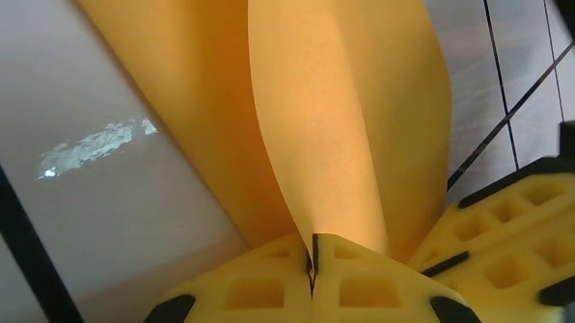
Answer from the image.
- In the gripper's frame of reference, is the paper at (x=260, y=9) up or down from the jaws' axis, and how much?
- Move 56 mm up.
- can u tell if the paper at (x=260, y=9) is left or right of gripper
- I'm going with left.
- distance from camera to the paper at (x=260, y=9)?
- Somewhere near 85 mm.
